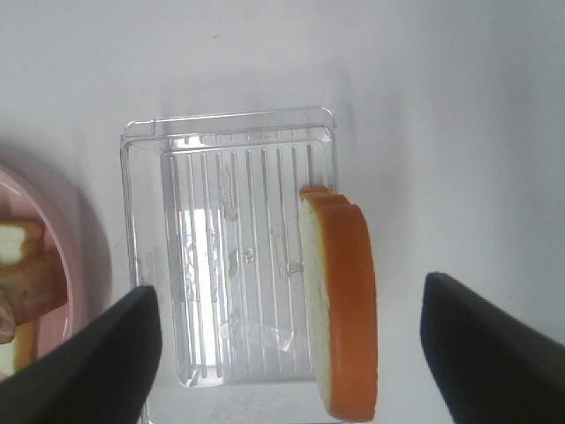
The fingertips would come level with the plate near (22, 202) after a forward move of 0.198 m.
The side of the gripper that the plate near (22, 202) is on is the left.
